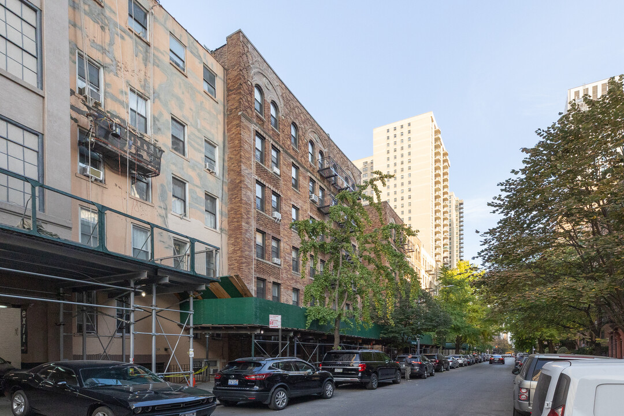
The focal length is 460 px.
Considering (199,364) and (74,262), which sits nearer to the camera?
(74,262)

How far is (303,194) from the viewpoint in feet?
97.1

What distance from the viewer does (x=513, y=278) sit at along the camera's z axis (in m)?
17.1

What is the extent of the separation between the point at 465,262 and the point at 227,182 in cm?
4965

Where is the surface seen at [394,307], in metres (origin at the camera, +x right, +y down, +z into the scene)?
(6.07, 7.30, 33.78)

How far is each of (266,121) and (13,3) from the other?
14.0 meters

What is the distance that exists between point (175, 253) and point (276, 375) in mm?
8088

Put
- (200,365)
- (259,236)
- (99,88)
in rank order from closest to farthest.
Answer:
(99,88) → (200,365) → (259,236)

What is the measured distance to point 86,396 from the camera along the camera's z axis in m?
8.48

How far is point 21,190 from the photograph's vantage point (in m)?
11.5

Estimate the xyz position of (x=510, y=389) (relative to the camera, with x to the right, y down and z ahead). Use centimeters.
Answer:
(833, 762, 1936)

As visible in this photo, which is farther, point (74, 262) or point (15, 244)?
point (74, 262)

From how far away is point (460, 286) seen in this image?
5200 centimetres

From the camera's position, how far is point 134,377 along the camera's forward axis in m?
9.62

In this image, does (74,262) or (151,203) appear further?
(151,203)

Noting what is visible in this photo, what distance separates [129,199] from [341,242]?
1014cm

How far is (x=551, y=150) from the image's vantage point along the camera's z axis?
59.9 feet

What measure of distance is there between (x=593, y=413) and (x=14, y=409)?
35.0 ft

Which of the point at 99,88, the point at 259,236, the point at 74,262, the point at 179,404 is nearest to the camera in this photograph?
the point at 179,404

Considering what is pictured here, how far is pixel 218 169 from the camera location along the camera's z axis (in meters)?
22.4

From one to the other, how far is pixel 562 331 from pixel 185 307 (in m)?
28.4

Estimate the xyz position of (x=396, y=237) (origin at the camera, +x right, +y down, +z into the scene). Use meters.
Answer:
(4.28, 1.51, 23.34)

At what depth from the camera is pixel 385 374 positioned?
64.4 feet
